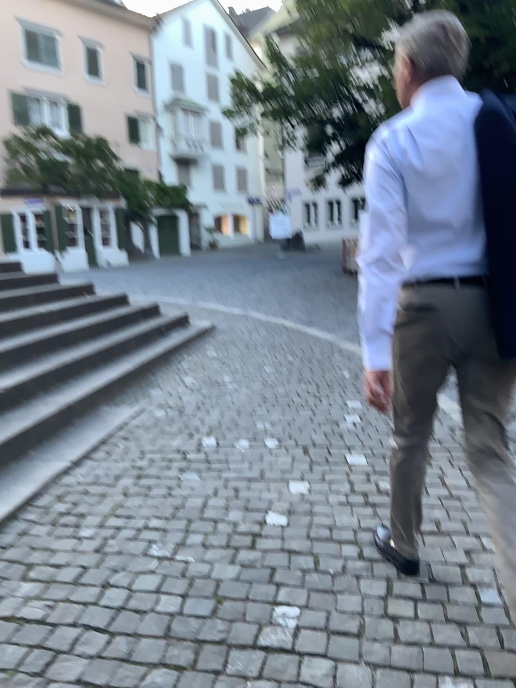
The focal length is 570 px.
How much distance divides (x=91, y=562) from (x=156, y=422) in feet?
5.30

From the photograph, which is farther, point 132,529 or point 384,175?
point 132,529

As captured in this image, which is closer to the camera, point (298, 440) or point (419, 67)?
point (419, 67)

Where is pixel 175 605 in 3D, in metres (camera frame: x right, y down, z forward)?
(-0.28, 0.91, 1.94)

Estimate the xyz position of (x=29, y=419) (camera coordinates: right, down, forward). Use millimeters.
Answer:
(-1360, 495, 3439)

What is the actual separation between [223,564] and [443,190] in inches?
60.2

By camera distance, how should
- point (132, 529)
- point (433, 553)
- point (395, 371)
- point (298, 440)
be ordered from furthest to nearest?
point (298, 440)
point (132, 529)
point (433, 553)
point (395, 371)

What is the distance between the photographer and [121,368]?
15.4ft

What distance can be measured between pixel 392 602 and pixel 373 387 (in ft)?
3.01

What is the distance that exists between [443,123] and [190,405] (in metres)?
2.94

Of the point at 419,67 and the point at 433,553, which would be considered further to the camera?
the point at 433,553

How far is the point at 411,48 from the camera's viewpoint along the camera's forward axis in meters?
1.64

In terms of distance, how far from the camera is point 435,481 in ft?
9.23

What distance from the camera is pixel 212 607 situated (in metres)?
1.93

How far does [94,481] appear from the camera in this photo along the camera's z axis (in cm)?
291

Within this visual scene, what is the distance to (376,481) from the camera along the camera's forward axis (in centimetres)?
287

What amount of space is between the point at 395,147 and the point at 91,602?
1.75m

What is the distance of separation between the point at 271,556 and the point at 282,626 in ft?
1.26

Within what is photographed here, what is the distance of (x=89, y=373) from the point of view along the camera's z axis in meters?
4.46

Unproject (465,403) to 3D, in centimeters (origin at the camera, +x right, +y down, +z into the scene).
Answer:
(63, 20, 174)

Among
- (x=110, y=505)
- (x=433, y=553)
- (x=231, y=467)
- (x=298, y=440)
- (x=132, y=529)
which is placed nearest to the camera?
(x=433, y=553)

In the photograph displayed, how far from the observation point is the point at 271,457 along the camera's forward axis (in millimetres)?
3184

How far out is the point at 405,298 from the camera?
164cm
